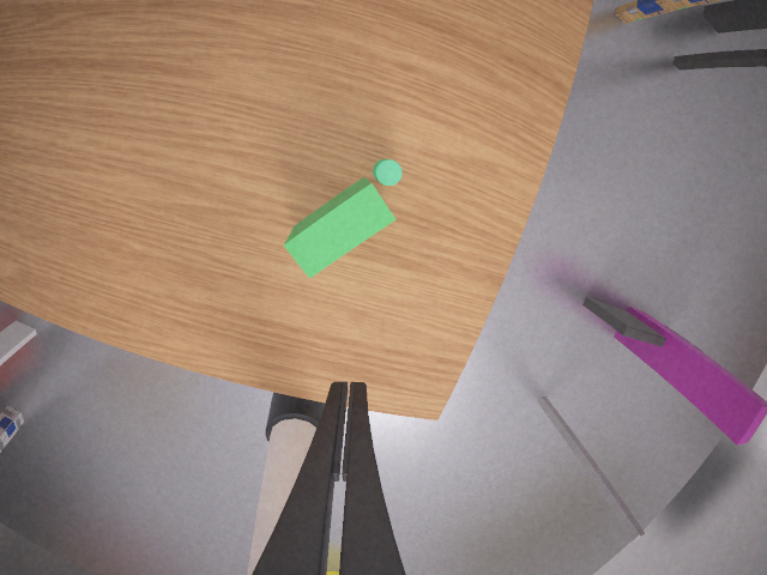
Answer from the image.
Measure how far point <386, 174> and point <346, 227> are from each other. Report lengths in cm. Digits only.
7.8

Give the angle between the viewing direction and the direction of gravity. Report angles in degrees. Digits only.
23

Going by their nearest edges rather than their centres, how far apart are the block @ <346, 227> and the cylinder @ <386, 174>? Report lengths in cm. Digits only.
0.8

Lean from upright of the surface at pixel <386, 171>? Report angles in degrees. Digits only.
90

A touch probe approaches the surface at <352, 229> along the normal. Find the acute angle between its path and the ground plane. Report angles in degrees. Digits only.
90

